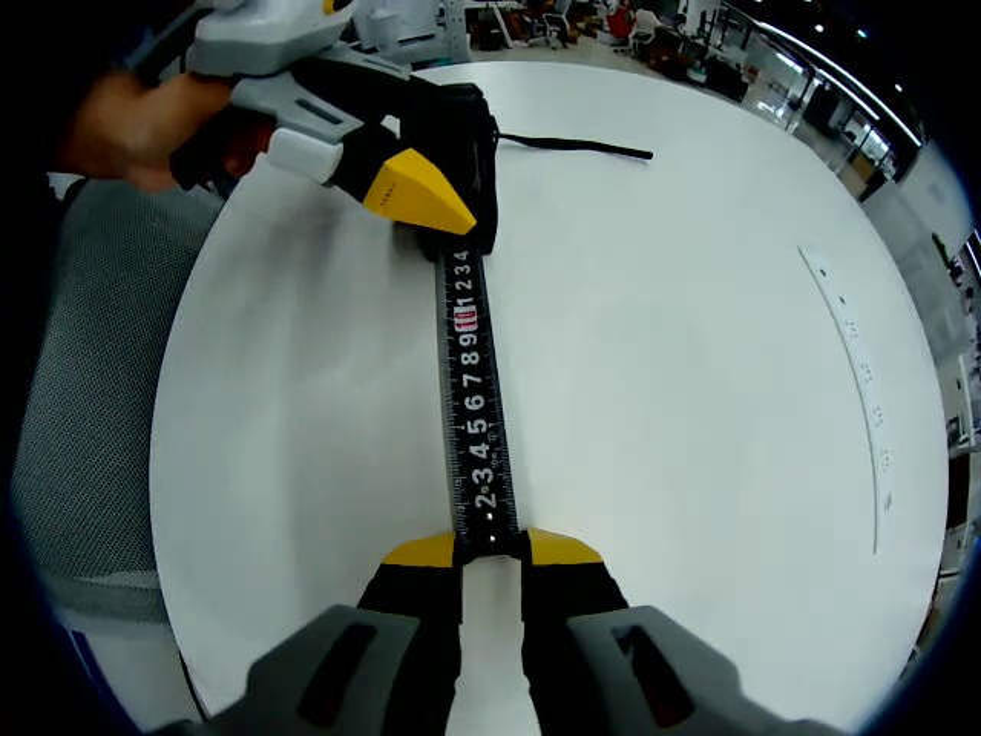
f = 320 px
**More than 47 mm wide: is that true of the tape measure? Return JSON.**
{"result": false}

**How far does the camera sit from the thin black strap? Measure in mm. Roughly is fine. Return JSON.**
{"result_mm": 209}

